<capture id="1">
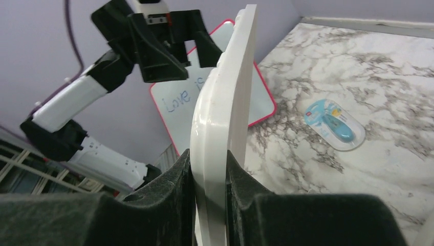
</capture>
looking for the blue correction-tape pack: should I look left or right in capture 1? right
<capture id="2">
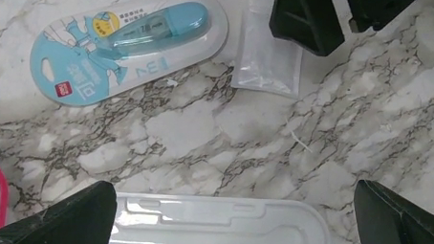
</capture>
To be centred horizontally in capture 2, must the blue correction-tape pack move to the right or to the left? right
